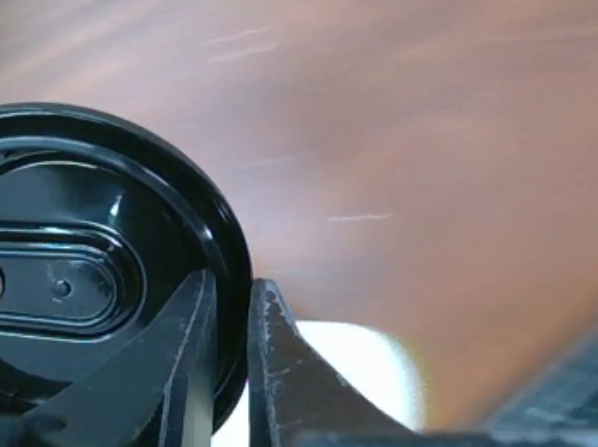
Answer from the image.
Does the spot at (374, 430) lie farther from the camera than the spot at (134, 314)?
no
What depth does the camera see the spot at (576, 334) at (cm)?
48.0 cm
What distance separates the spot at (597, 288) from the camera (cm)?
48.2 cm
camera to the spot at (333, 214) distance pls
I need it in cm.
40.2 cm
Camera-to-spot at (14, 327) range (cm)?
15.3 cm
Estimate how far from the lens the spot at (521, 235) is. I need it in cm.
45.3 cm
